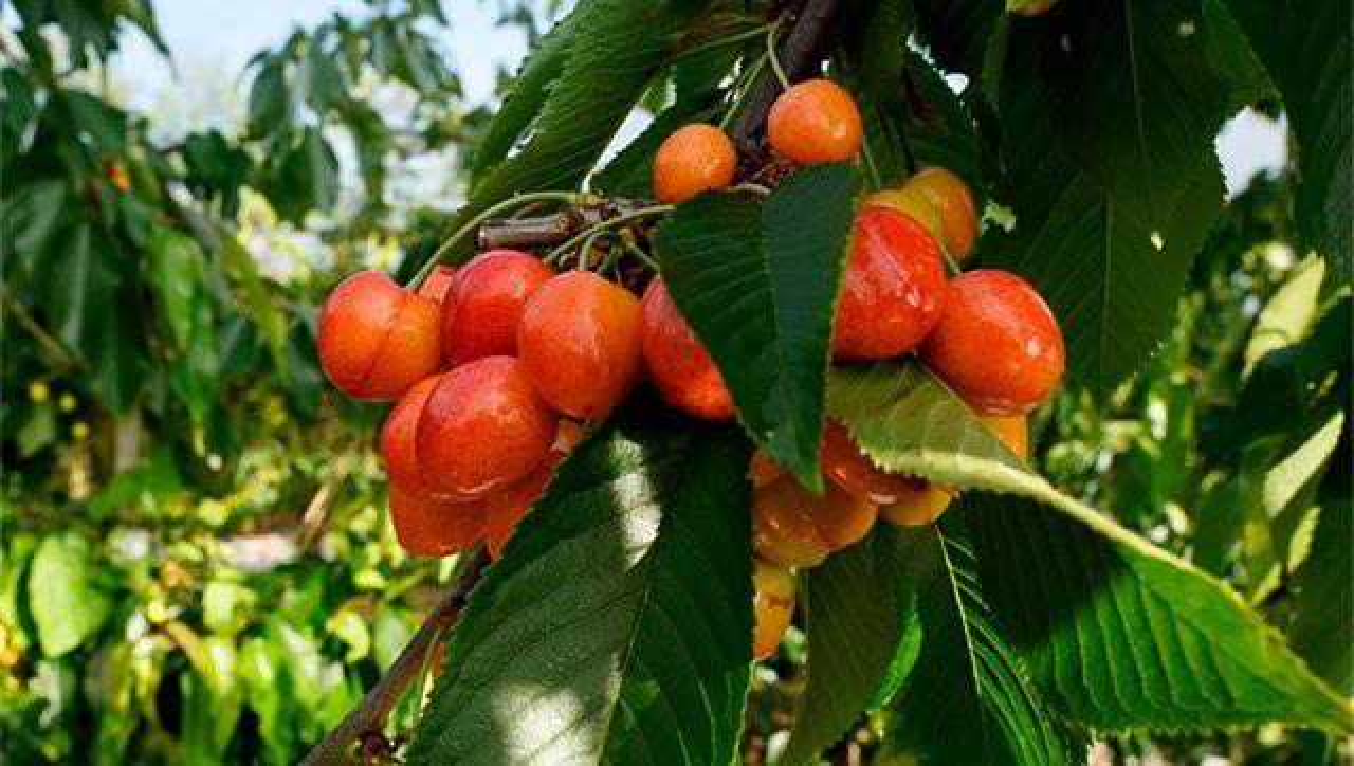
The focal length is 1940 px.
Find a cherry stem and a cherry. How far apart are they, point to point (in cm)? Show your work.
Cherry stem: at (489, 214), depth: about 34.7 cm
Cherry: at (887, 286), depth: about 27.3 cm
Offset in the image plane: about 6.5 cm
Depth offset = 34.7 - 27.3 = 7.4 cm
Distance = sqrt(offset in the image plane^2 + depth offset^2) = sqrt(6.5^2 + 7.4^2) = 9.8 cm
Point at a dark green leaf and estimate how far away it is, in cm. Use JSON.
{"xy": [764, 301], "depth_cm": 26.6}
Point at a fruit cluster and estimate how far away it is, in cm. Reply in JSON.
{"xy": [606, 341], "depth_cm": 28.6}
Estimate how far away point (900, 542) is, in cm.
32.8
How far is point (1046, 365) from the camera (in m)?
0.28
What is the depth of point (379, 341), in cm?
32.0
